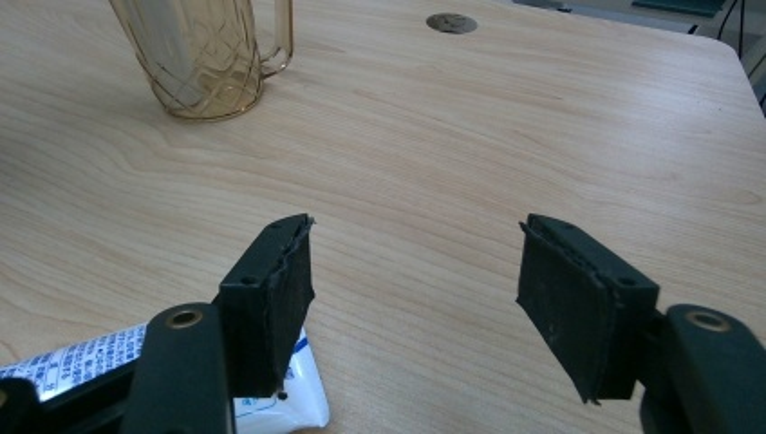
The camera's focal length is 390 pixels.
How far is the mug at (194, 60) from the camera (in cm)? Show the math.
True span ≈ 9.6 cm
Edges: (140, 60), (288, 60)
Apparent span = 288 - 140 = 148 px
Depth = focal length × true span / apparent span = 390 × 9.6 / 148 = 25.3 cm
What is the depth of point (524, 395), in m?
0.145
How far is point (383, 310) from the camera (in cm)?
16.7
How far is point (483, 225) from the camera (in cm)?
20.1
